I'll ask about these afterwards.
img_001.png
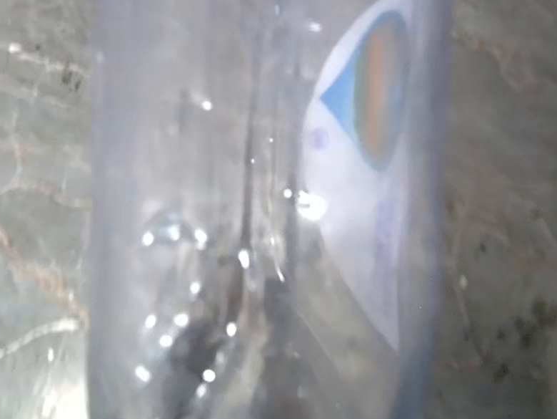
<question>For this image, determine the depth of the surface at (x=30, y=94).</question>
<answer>110 mm.</answer>
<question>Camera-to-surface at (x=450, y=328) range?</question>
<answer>111 mm.</answer>
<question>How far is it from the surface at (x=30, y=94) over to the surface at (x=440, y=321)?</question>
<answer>107 mm.</answer>
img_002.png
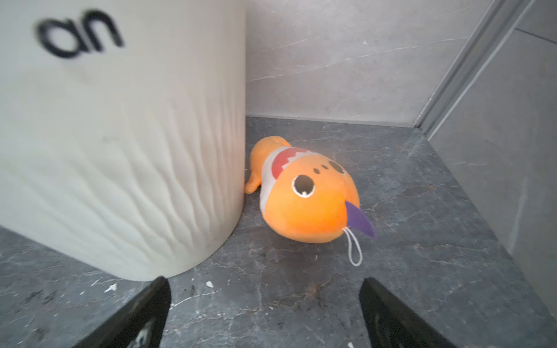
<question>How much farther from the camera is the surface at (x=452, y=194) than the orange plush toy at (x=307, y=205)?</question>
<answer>125 mm.</answer>
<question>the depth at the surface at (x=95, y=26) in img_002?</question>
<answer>67 mm.</answer>
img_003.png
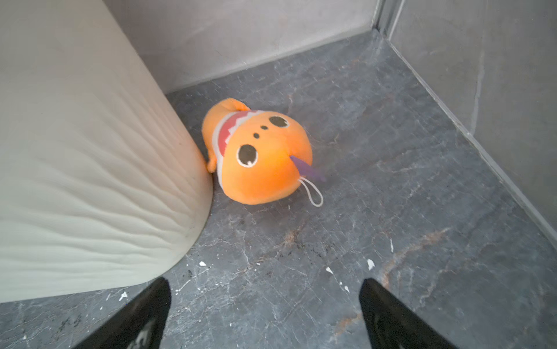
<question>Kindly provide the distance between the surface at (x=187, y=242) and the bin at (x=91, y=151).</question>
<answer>167 mm.</answer>
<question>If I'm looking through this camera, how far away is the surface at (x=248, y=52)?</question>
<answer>417 mm.</answer>
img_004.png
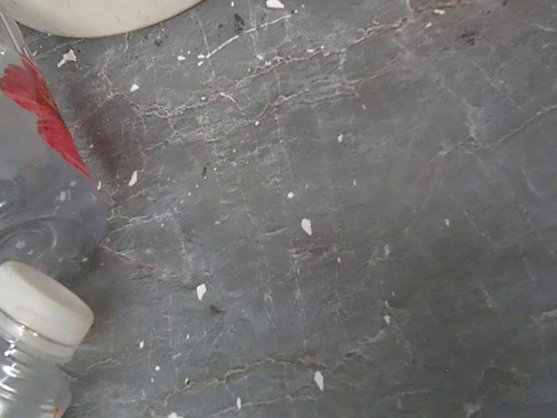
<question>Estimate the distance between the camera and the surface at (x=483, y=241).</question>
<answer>197 mm.</answer>
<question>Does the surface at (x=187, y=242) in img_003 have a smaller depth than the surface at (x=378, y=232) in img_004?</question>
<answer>No.</answer>
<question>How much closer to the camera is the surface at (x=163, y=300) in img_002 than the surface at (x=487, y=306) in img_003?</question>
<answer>114 mm.</answer>
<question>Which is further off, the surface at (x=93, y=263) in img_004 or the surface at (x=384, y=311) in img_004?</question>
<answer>The surface at (x=93, y=263) in img_004.</answer>
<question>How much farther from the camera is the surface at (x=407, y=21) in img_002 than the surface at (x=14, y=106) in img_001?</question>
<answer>232 mm.</answer>
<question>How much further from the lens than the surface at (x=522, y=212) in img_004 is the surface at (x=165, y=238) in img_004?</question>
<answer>32 mm.</answer>
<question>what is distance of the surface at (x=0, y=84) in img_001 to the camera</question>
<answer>110 mm.</answer>
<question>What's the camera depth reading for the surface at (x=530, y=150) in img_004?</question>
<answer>203 mm.</answer>
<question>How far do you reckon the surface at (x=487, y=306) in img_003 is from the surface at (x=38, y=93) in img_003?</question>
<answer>376 mm.</answer>
